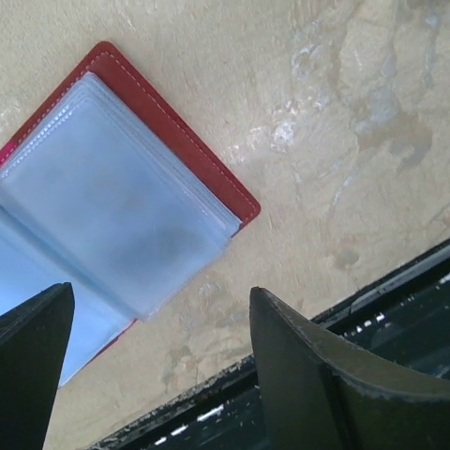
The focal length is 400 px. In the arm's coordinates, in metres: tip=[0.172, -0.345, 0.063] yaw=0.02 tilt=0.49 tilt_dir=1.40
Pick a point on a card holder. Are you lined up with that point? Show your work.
Card holder: pixel (104, 206)
Where the gripper would land: (154, 249)
Gap right in the image ≈ -0.022 m
Gap up in the image ≈ 0.020 m
Image right, in the arm's axes = (cos(yaw), sin(yaw)) = (cos(0.02), sin(0.02)) = (1.000, 0.020)
Image up, in the arm's axes = (-sin(yaw), cos(yaw)) = (-0.020, 1.000)
Move = gap right · image right + gap up · image up = -0.022 · (1.000, 0.020) + 0.020 · (-0.020, 1.000) = (-0.022, 0.020) m
Goal = tip + move = (0.172, -0.345) + (-0.022, 0.020) = (0.150, -0.325) m
Length of the move = √((-0.022)² + 0.020²) = 0.030 m
Lined up (within 0.02 m)? 0.030 ≥ 0.02, so no
